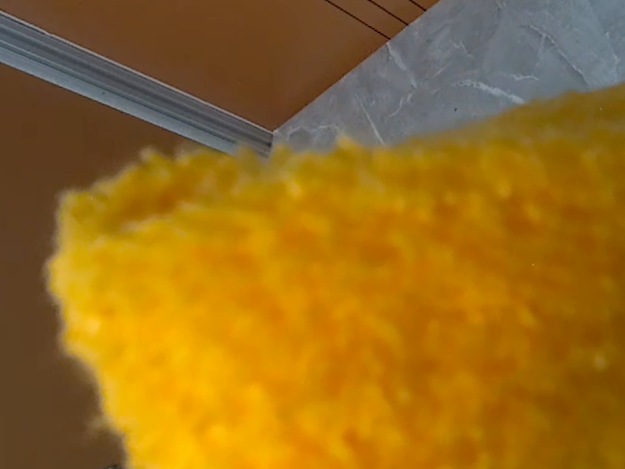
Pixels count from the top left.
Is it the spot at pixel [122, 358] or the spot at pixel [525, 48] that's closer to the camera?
the spot at pixel [122, 358]
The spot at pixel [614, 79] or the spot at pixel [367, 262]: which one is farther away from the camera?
the spot at pixel [614, 79]
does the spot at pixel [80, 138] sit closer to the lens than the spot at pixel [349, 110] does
no
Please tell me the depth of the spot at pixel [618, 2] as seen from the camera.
17.9 in
